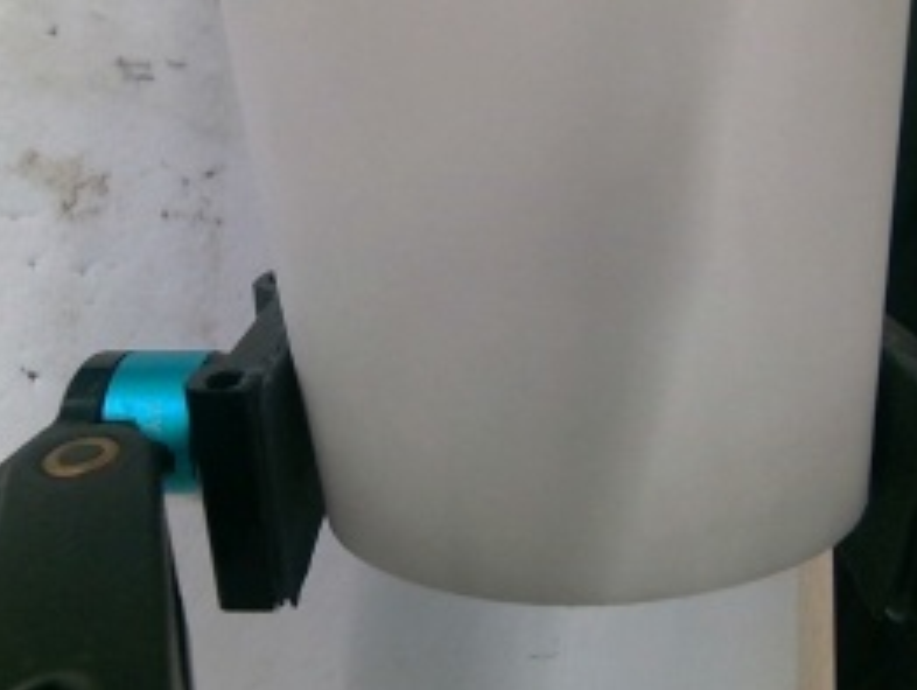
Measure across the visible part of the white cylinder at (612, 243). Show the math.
True size ≈ 5.5 cm
Endpoints: (278, 243), (883, 243)
Size in the image = 883 − 278 = 605 px
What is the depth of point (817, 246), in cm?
6.4
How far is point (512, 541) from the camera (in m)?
0.068
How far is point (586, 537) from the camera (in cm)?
6.7
